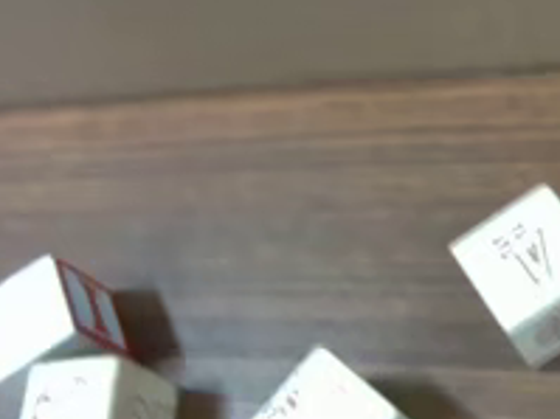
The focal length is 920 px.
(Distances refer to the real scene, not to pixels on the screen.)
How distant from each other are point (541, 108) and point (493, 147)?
0.064 feet

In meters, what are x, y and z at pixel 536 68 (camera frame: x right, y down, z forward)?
(0.081, -0.045, 0.282)

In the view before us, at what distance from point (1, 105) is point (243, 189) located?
0.386 feet

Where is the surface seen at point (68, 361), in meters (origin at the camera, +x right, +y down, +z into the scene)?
(-0.058, 0.043, 0.280)

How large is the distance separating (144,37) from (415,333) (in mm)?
134

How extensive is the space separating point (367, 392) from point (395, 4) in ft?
0.380

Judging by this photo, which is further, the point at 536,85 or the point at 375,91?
the point at 375,91

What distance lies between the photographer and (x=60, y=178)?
349 millimetres

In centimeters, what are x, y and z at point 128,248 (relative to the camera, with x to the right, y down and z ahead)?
(-4.7, 1.3, 32.0)

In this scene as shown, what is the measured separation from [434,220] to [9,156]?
0.561 feet

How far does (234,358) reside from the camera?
0.926ft

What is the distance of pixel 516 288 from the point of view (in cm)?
22.0

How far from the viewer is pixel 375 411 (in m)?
0.221

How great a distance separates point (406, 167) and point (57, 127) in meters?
0.141

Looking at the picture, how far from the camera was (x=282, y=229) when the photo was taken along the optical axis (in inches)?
11.67

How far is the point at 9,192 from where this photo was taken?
35.6 cm

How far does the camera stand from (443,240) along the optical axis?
0.269 m

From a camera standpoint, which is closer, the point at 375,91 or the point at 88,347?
the point at 88,347

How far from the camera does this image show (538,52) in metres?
0.274

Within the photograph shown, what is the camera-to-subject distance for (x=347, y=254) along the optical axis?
28.2 cm
